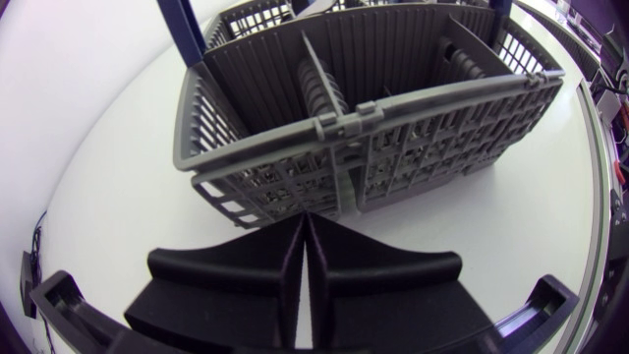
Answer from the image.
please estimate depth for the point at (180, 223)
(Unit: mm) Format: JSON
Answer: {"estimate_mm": 187}
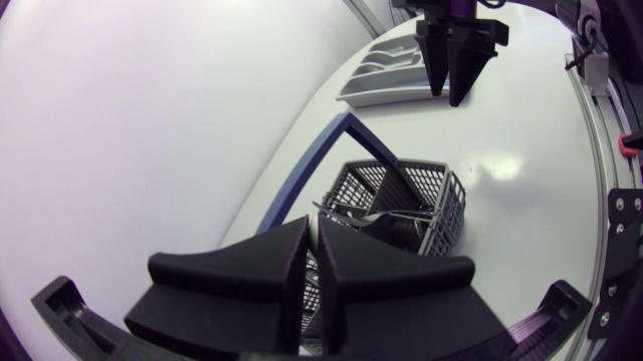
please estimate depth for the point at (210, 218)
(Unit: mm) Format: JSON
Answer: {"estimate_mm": 695}
